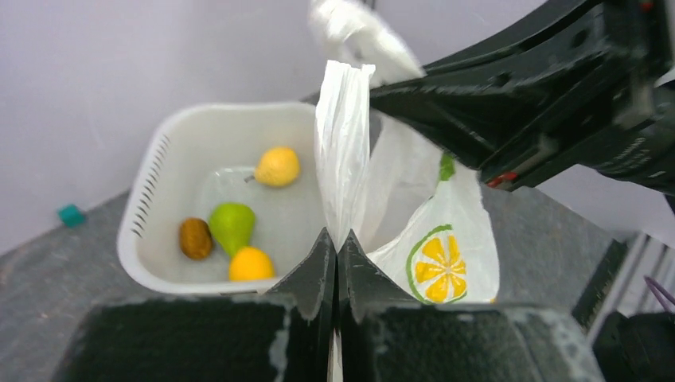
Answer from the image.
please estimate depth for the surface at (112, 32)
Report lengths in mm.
490
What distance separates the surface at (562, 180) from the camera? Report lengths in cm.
69.2
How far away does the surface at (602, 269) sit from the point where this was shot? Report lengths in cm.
60.5
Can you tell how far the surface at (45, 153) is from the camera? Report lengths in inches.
20.4
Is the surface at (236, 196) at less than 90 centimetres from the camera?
Yes.
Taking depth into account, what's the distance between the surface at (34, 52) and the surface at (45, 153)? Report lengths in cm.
15.4
